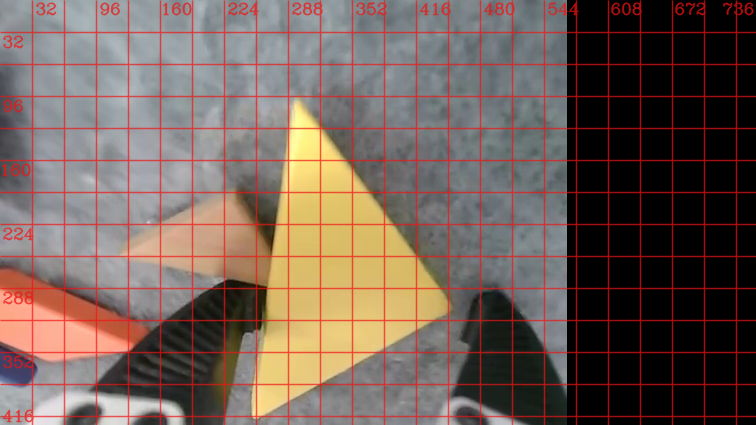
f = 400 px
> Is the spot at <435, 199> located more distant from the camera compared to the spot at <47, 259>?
no
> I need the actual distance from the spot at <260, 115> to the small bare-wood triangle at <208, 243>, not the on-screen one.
3.5 centimeters
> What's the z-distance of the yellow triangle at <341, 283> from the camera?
10.3 centimeters
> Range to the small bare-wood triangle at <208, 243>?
10.4 centimeters
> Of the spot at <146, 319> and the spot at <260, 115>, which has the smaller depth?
the spot at <260, 115>
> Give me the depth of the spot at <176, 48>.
8.7 centimeters
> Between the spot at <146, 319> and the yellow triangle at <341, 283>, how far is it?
6.7 centimeters
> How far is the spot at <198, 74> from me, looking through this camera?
8.9 centimeters
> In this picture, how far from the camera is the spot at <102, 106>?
9.5 centimeters
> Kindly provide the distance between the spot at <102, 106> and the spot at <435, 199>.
8.3 centimeters
